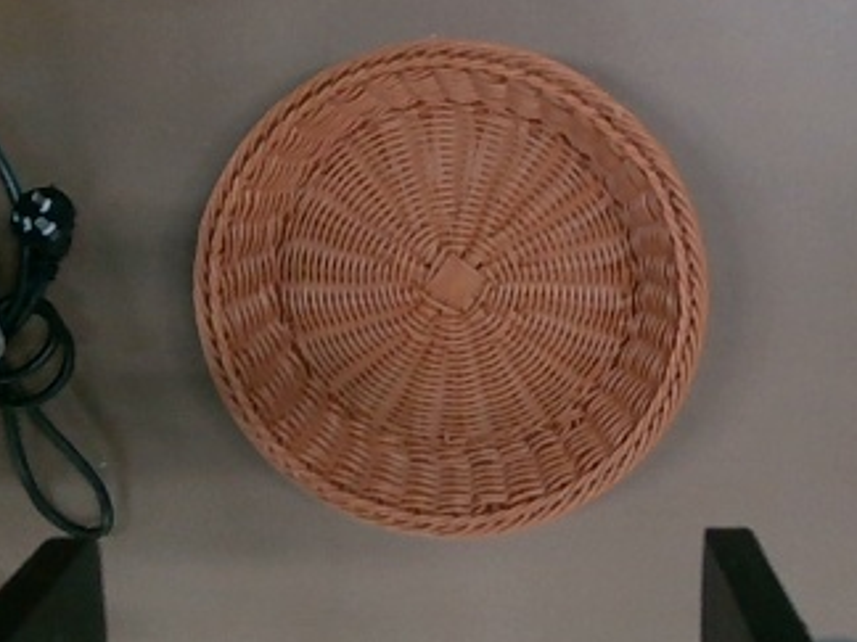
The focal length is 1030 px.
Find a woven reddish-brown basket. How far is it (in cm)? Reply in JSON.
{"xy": [450, 268], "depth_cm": 61.9}
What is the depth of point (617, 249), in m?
0.617
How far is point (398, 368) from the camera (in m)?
0.633
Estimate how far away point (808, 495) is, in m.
0.664
